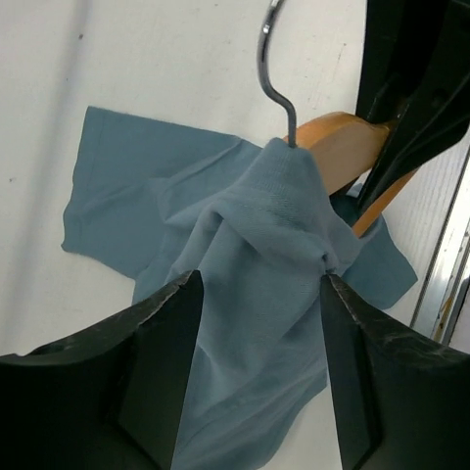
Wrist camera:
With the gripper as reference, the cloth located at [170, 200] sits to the left.
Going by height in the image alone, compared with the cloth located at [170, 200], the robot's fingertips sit lower.
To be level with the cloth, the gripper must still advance 24.3 cm.
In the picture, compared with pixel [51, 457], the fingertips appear higher.
